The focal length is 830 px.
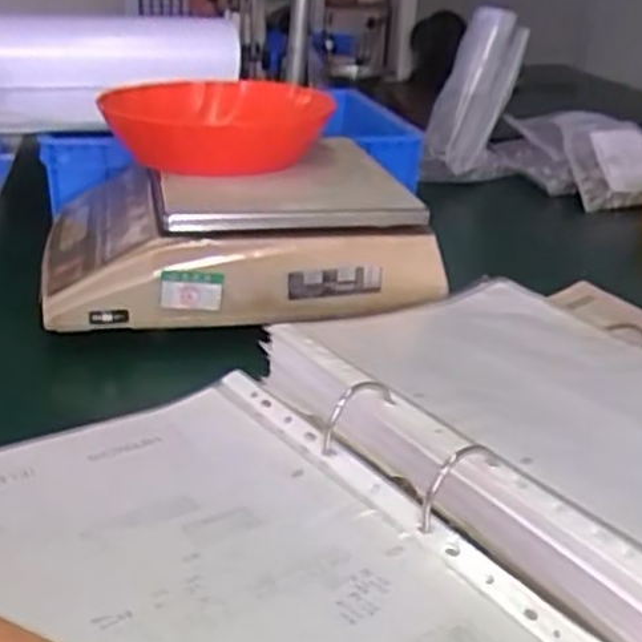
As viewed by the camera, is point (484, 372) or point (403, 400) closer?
point (403, 400)

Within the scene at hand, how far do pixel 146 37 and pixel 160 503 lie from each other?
2.177 ft

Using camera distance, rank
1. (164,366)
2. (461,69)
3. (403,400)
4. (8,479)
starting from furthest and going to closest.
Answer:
(461,69), (164,366), (403,400), (8,479)

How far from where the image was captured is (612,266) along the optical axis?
98.8 cm

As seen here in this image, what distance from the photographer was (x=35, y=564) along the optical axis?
15.16 inches

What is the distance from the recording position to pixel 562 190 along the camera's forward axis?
1.051 m

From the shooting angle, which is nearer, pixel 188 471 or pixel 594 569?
pixel 594 569

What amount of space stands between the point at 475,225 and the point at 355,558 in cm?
73.4

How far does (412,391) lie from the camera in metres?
0.499

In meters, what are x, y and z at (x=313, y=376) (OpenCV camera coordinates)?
(-0.005, 0.036, 0.534)

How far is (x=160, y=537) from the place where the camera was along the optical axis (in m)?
0.416

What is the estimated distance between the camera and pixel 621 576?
37.6 cm

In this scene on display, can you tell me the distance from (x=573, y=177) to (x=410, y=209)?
44.6 cm

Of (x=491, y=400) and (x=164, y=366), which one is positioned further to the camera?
(x=164, y=366)

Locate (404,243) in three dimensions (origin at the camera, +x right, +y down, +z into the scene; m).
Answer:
(0.064, -0.059, 0.653)

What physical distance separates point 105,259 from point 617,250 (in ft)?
2.050

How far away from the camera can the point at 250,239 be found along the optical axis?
2.045 feet

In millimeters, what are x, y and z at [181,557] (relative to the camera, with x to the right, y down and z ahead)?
(-69, 117, 402)

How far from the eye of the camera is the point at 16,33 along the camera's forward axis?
90.1 centimetres

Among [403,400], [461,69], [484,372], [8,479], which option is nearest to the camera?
[8,479]

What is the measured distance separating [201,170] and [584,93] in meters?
1.093

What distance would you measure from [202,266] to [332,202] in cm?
11.4

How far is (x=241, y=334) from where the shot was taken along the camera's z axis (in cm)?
66.3
